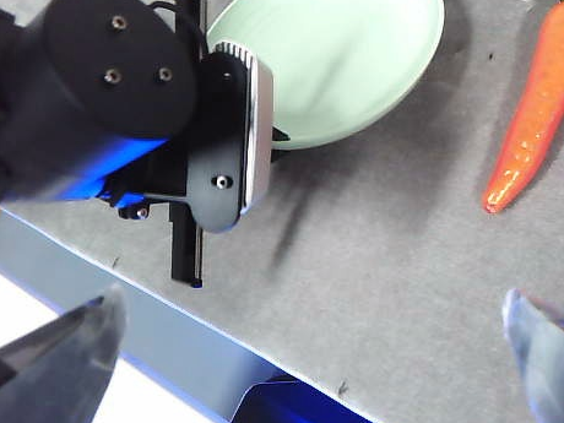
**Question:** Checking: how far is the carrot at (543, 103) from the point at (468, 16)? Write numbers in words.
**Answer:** eleven centimetres

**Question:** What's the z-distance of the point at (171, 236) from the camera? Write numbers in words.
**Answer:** forty-five centimetres

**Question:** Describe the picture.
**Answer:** A black robot arm with a gripper reaches over a pale green dish on a grey surface, with an orange carrot to the right and blurry gripper fingers at the lower edges.

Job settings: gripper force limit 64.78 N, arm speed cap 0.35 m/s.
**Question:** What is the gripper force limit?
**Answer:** The gripper force limit is 64.78 N.

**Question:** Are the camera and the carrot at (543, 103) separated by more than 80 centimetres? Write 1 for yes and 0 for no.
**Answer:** 0

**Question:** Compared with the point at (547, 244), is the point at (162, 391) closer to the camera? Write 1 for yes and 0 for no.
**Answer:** 0

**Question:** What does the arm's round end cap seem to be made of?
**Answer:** It seems to be made of black plastic or coated metal, with small metal screws.

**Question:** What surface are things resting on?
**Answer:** They are resting on a flat grey surface.

